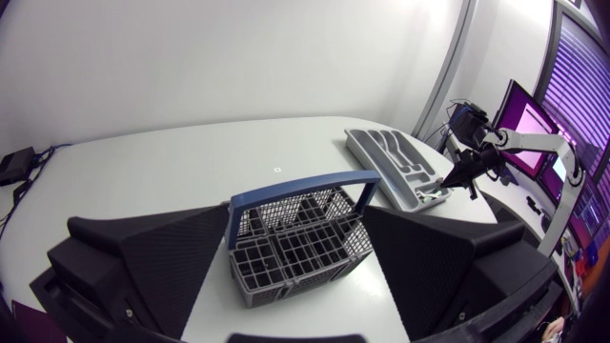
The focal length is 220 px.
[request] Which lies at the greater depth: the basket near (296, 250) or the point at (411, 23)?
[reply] The point at (411, 23) is further away.
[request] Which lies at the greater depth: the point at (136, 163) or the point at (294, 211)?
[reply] The point at (136, 163) is further away.
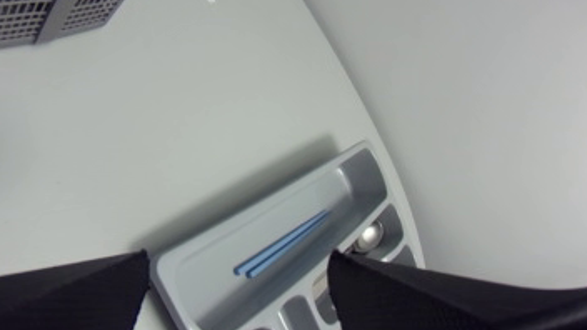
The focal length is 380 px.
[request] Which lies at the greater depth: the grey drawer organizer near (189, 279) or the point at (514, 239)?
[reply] The point at (514, 239) is further away.
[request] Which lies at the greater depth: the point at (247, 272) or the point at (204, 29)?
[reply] The point at (204, 29) is further away.
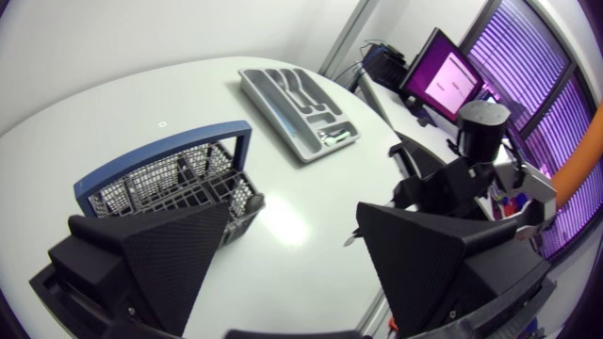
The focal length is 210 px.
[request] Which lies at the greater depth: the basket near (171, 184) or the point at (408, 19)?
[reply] The point at (408, 19) is further away.
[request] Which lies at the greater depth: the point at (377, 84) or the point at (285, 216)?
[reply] The point at (377, 84) is further away.
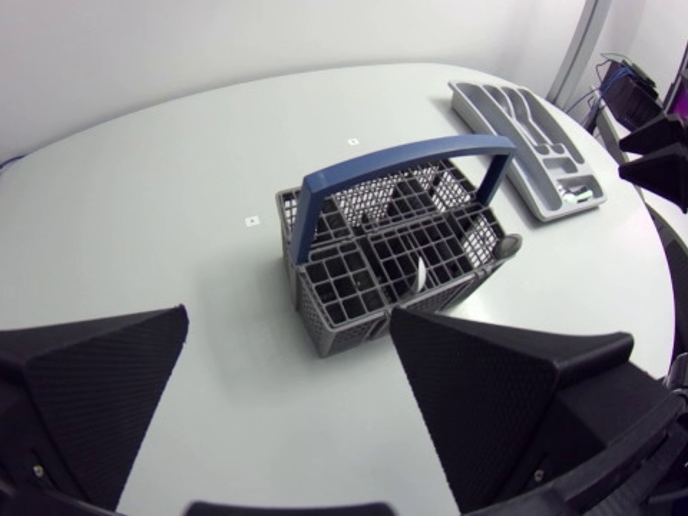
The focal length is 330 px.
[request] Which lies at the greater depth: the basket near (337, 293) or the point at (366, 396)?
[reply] The point at (366, 396) is further away.
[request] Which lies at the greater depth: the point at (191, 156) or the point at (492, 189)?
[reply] The point at (191, 156) is further away.
